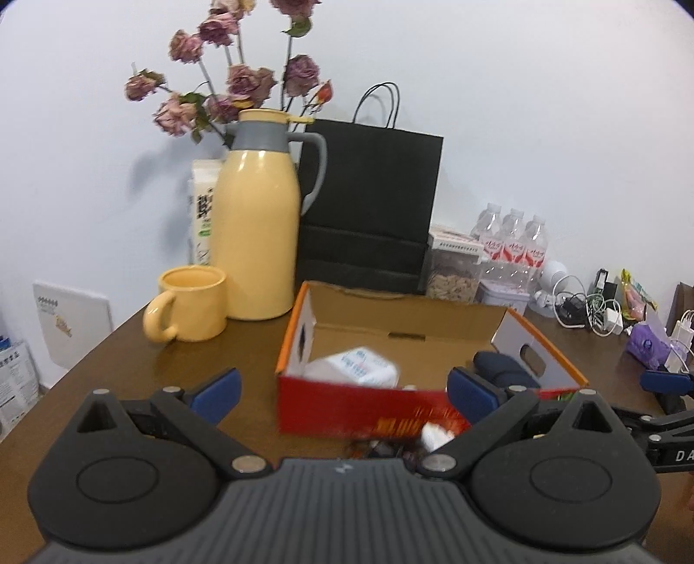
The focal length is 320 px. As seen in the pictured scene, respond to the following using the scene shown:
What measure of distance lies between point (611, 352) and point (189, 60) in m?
1.015

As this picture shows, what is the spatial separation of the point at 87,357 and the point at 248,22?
0.737m

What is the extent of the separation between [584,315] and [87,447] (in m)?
0.893

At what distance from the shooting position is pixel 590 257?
0.698 m

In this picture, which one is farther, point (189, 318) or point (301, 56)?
point (301, 56)

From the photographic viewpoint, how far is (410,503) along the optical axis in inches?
1.88

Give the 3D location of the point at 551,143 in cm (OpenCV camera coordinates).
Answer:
(49.8, -35.4, 60.6)

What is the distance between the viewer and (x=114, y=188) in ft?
2.168

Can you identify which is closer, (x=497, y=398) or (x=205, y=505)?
(x=205, y=505)

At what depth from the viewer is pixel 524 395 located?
88 millimetres

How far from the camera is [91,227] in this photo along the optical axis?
0.694 metres

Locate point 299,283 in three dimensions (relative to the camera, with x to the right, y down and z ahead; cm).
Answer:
(-8.7, -1.2, 61.7)

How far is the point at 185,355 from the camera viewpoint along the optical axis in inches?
14.45

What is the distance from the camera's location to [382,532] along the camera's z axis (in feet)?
0.136

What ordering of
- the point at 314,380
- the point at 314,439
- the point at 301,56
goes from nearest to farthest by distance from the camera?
the point at 314,380 < the point at 314,439 < the point at 301,56

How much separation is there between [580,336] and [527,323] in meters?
0.317

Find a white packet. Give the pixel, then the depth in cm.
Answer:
[356,367], 32.3 cm

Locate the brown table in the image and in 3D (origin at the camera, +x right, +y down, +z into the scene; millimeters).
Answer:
[130, 360], at (-266, 88, 332)

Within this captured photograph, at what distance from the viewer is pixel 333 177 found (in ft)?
1.840
